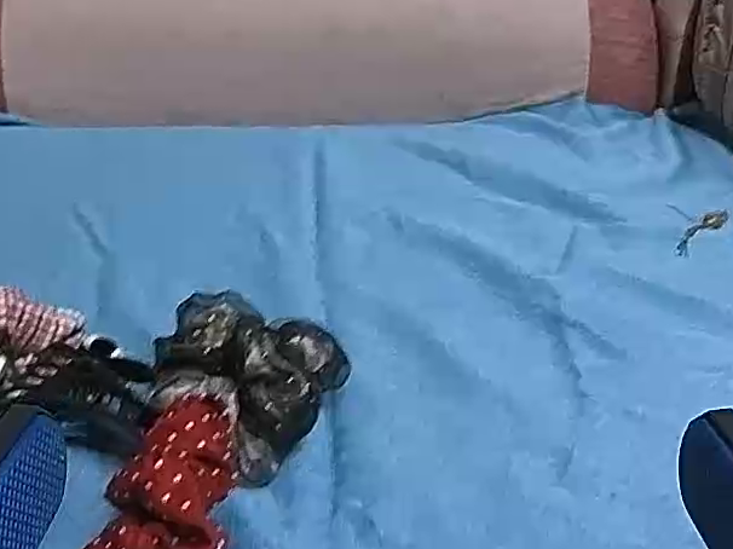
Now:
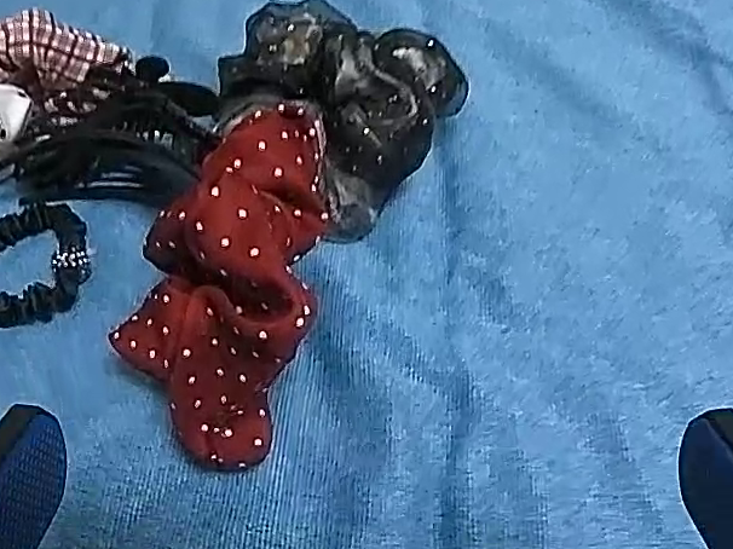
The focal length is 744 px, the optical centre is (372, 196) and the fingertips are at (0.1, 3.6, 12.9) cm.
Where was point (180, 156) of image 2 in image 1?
[125, 420]
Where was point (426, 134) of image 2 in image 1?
[315, 406]
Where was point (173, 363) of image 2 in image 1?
out of view
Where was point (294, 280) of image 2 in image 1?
[213, 524]
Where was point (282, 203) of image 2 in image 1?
[205, 467]
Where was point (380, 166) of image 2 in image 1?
[279, 432]
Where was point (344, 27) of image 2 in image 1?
[253, 320]
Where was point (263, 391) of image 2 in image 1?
out of view
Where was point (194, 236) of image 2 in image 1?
[143, 491]
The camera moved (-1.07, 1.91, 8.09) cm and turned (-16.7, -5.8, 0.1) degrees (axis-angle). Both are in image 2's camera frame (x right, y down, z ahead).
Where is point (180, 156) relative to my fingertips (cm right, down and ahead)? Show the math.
Same point in image 1: (125, 420)
Lens distortion: too large to triangulate
Estimated depth ≈ 24.5 cm
Right of the camera ≈ -6.5 cm
Down from the camera ≈ -1.3 cm
From the fingertips = (right, down, depth) - fingertips = (-6.5, -1.3, 24.5) - (0.1, 3.6, 12.9) = (-6.6, -4.9, 11.6) cm
Between the fingers? no
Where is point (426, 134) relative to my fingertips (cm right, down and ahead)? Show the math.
Same point in image 1: (315, 406)
Lens distortion: too large to triangulate
Estimated depth ≈ 25.7 cm
Right of the camera = (x - centre x) · depth / focal length = (426 - 372) · 25.7 / 744 = 1.9 cm
Down from the camera = (y - centre y) · depth / focal length = (134 - 196) · 25.7 / 744 = -2.1 cm
From the fingertips = (right, down, depth) - fingertips = (1.9, -2.1, 25.7) - (0.1, 3.6, 12.9) = (1.8, -5.7, 12.8) cm
Between the fingers? no
